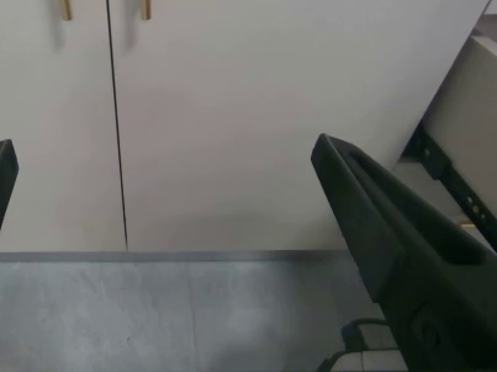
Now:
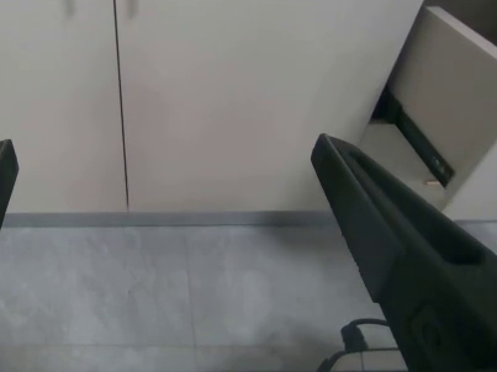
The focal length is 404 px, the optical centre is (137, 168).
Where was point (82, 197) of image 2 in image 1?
[76, 237]
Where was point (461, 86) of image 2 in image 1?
out of view
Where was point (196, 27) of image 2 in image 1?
[205, 60]
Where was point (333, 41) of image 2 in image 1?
[363, 75]
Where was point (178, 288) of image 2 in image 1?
[181, 335]
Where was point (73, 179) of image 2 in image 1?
[66, 219]
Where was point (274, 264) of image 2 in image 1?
[286, 306]
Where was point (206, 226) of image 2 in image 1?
[212, 261]
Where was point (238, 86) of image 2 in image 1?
[252, 124]
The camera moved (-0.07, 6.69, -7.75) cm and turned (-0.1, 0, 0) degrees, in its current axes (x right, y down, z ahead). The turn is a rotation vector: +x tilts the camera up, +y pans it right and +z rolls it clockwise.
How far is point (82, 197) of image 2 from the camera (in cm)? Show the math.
Match in image 1: (76, 237)
Lens distortion: small
With the camera's turn undone = (76, 237) rotated by (0.1, 0, 0) degrees = (76, 236)
Disparity in y = 236 - 197 = 39 px
Pixels from centre = 236 - 168 = 68 px
Depth = (focal length * move down - pixels from centre * move ahead) / disparity = (404 * 6.69 - 68 * (-7.75)) / 39 = (2702.76 - (-527)) / 39 = 3229.76 / 39 = 82.8 cm
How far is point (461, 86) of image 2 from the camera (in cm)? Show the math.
Match in image 1: out of view, so can't triangulate
Depth: about 50.7 cm
